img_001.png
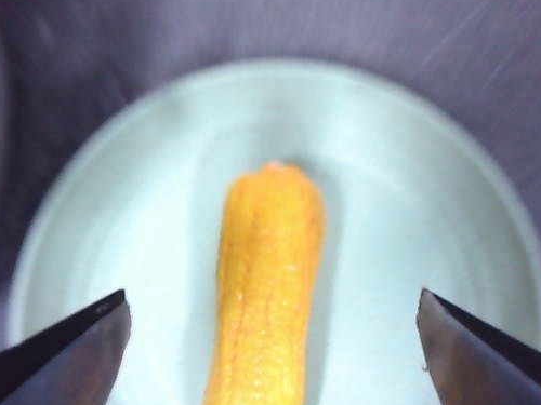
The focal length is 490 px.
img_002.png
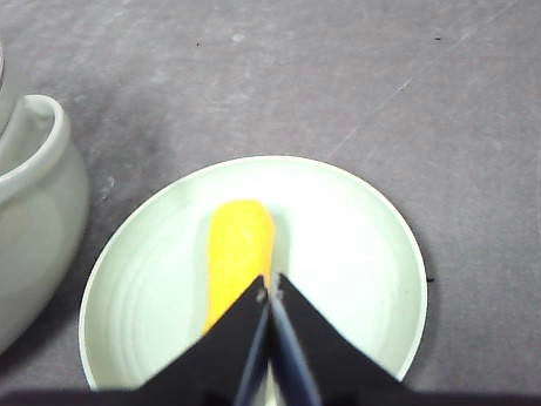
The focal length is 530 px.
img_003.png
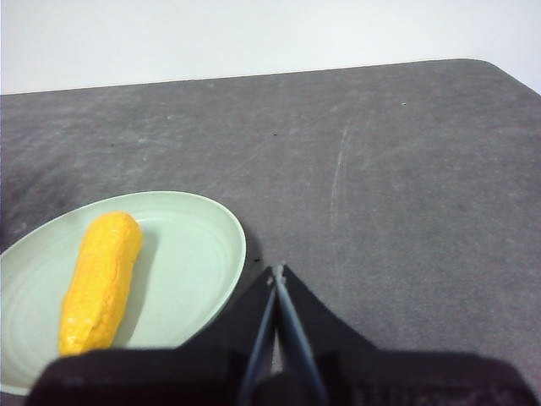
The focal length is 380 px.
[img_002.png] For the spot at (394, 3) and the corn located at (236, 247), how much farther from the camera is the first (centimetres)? 20.1
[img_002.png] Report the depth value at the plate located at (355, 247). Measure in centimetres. 33.6
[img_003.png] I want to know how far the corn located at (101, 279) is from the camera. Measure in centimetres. 25.6
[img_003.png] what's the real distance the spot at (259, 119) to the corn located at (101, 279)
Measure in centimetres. 36.8
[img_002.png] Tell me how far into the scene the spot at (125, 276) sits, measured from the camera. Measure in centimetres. 34.4
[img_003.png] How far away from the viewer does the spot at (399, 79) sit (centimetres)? 65.7
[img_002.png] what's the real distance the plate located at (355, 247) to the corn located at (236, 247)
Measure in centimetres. 7.9
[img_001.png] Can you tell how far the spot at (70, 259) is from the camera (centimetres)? 20.1
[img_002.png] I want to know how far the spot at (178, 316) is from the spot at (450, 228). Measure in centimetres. 18.1
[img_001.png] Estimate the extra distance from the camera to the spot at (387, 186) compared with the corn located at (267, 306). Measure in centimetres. 3.7
